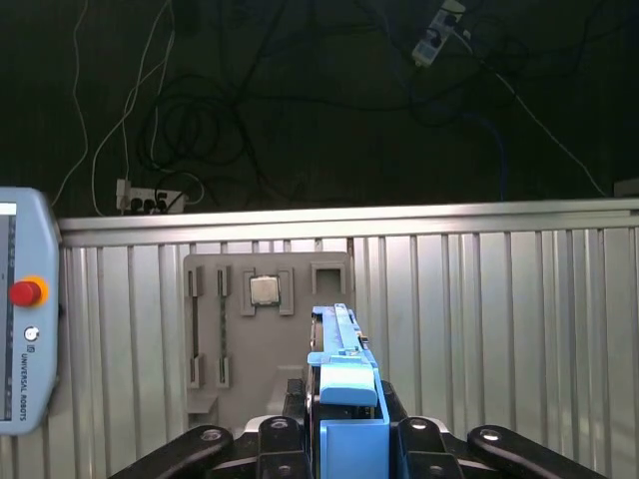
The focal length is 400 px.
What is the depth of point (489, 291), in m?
0.497
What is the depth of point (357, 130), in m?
1.319
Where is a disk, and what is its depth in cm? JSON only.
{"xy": [344, 364], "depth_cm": 14.0}
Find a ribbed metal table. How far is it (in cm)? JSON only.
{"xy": [499, 319], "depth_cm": 49.7}
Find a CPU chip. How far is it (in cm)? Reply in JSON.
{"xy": [265, 289], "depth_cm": 47.5}
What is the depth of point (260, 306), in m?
0.484
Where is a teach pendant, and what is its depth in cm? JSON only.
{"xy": [20, 330], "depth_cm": 45.9}
